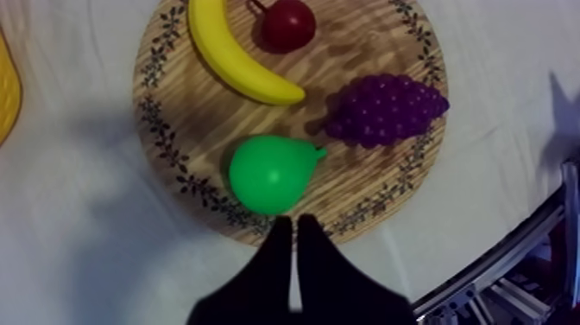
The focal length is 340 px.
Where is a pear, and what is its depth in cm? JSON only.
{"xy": [272, 173], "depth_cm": 28.0}
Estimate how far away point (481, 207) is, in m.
0.383
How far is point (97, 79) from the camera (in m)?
0.298
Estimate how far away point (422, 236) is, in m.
0.369
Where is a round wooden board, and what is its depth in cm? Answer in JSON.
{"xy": [362, 52], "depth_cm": 34.0}
